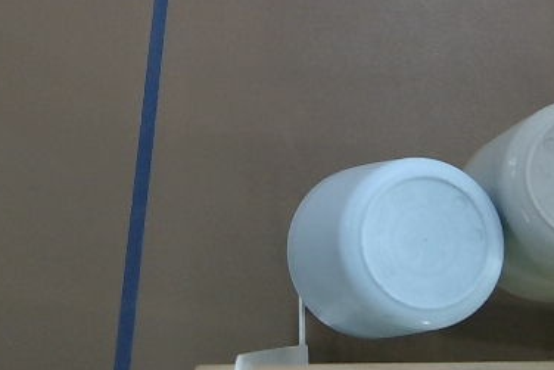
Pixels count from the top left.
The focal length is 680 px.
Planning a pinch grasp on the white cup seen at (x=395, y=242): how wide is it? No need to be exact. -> 6 centimetres.
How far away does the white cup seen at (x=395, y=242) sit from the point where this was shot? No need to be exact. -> 23 centimetres.
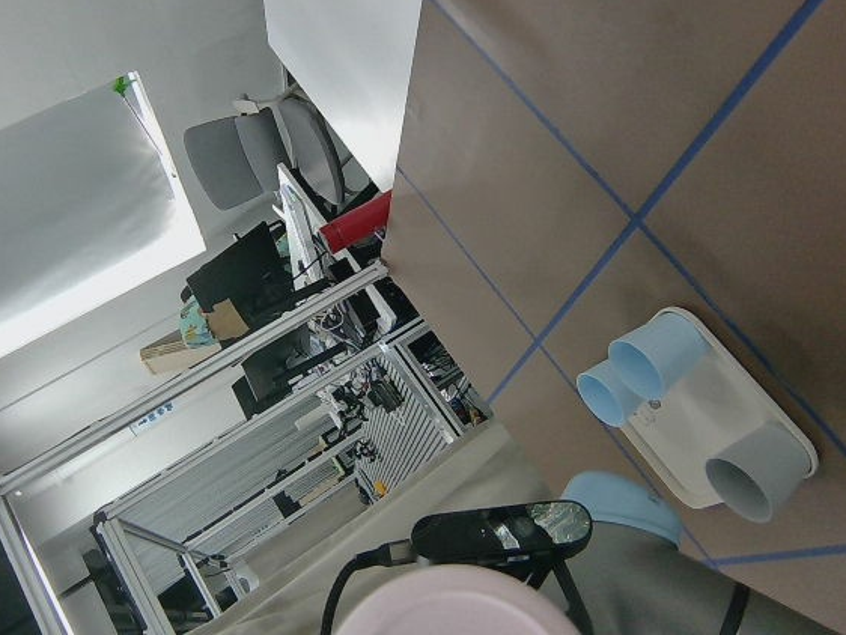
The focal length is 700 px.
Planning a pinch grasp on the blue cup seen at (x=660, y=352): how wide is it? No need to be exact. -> 7 centimetres.
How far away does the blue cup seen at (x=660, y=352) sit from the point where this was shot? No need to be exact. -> 73 centimetres.
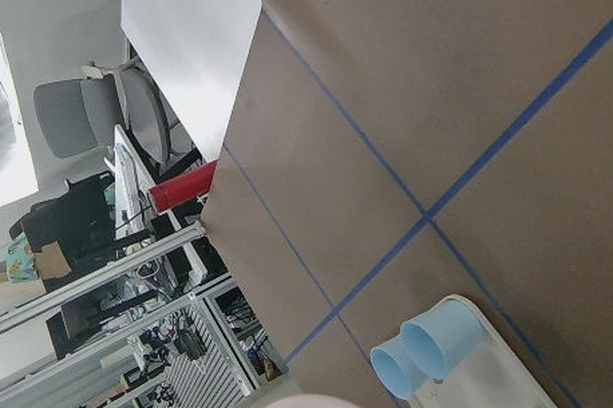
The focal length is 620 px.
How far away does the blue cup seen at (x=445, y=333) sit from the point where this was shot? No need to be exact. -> 74 centimetres.
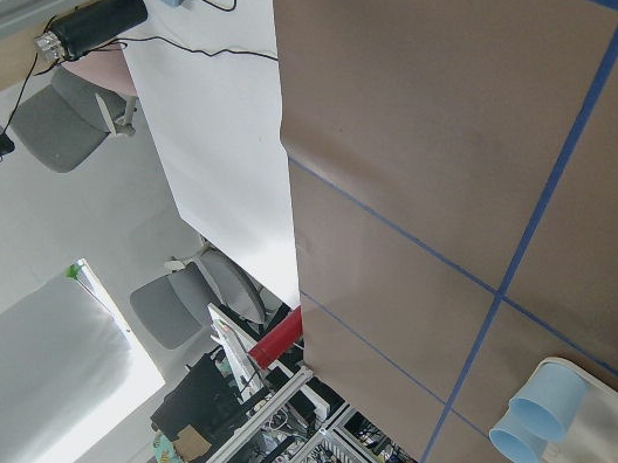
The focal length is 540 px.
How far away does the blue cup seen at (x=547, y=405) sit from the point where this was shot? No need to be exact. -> 66 centimetres.
